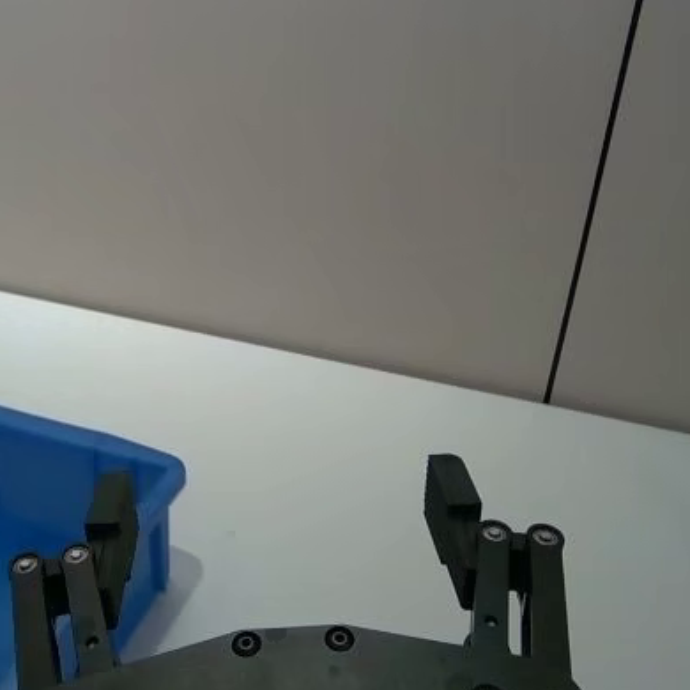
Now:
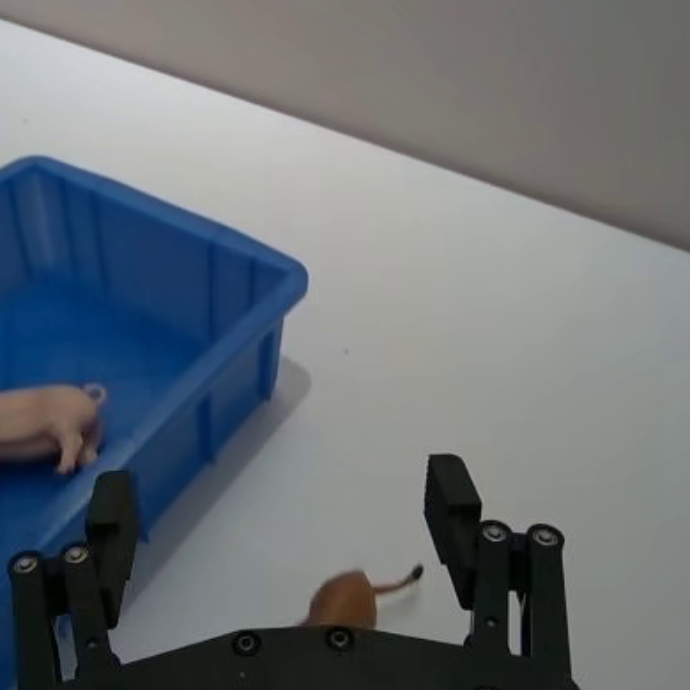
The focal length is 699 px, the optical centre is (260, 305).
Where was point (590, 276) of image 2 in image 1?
[434, 430]
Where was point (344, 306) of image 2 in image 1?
[224, 491]
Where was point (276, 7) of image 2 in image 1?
[133, 235]
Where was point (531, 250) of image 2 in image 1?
[382, 415]
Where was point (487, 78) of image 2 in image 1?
[319, 275]
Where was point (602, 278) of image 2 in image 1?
[444, 430]
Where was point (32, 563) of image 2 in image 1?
on the gripper
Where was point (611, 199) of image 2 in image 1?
[439, 361]
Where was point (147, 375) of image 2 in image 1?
hidden
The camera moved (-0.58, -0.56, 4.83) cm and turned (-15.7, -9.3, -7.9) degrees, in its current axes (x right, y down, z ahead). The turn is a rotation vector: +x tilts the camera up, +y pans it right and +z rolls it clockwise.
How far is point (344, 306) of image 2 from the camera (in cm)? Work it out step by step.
In image 1: (224, 491)
Lens distortion: small
Corrected for the turn = (224, 491) rotated by (15.7, 9.3, 7.9) degrees = (326, 297)
Disparity in x = 326 - 344 = -18 px
Pixels from centre = 326 - 260 = 66 px
Depth = (focal length × move right - pixels from centre × move ahead) / disparity = (699 × (-0.58) - 66 × 4.83) / (-18) = (-405.42 - 318.78) / (-18) = -724.2 / (-18) = 40.2 cm
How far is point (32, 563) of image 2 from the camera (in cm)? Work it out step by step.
In image 1: it moves with the camera, so can't triangulate
Depth ≈ 14.4 cm
